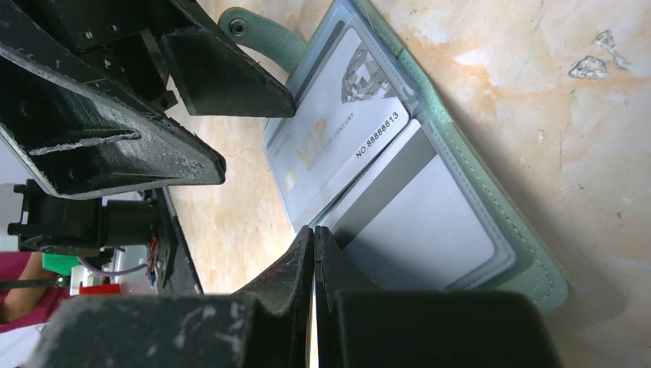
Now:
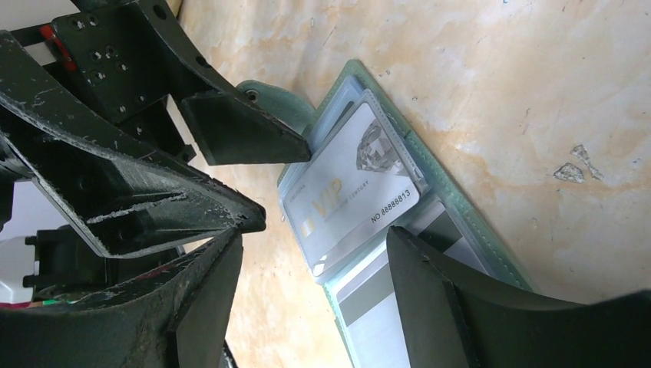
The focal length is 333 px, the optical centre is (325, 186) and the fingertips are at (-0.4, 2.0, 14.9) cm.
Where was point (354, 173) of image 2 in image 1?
[339, 107]
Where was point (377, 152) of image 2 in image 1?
[363, 79]
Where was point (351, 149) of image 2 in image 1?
[337, 82]
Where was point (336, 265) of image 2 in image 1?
[319, 214]
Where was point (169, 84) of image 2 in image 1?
[148, 17]
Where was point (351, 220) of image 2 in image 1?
[334, 161]
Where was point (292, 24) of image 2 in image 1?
out of view
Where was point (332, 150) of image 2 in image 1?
[317, 88]
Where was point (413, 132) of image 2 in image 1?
[405, 50]
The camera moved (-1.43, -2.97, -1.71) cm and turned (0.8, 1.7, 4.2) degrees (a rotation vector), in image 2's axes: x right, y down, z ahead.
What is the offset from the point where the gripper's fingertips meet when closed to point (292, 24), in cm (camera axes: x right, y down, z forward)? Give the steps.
In image 1: out of view, so can't triangulate
Depth by eye ≈ 22.7 cm
Right of the camera = (x - centre x) · depth / focal length = (292 - 325) · 22.7 / 333 = -2.2 cm
Down from the camera = (y - centre y) · depth / focal length = (24 - 186) · 22.7 / 333 = -11.0 cm
From the fingertips = (right, down, depth) - fingertips = (-2.2, -11.0, 22.7) - (-0.4, 2.0, 14.9) = (-1.8, -13.0, 7.8) cm
Is that point where the fingertips would close? no
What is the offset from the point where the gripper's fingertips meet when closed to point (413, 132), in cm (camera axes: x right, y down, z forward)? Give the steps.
In image 1: (405, 50)
Lens distortion: small
With the camera's turn undone = (405, 50) rotated by (-0.8, -1.7, -4.2) degrees = (384, 51)
Shift in y = 51 - 132 = -81 px
Pixels from centre = 51 - 186 = -135 px
Depth = (focal length · move down - pixels from centre · move ahead) / shift = (333 · (-2.97) - (-135) · (-1.71)) / (-81) = (-989.01 - 230.85) / (-81) = -1219.86 / (-81) = 15.1 cm
Right of the camera = (x - centre x) · depth / focal length = (413 - 325) · 15.1 / 333 = 4.0 cm
Down from the camera = (y - centre y) · depth / focal length = (132 - 186) · 15.1 / 333 = -2.4 cm
From the fingertips = (right, down, depth) - fingertips = (4.0, -2.4, 15.1) - (-0.4, 2.0, 14.9) = (4.4, -4.4, 0.2) cm
Is that point where the fingertips would close? no
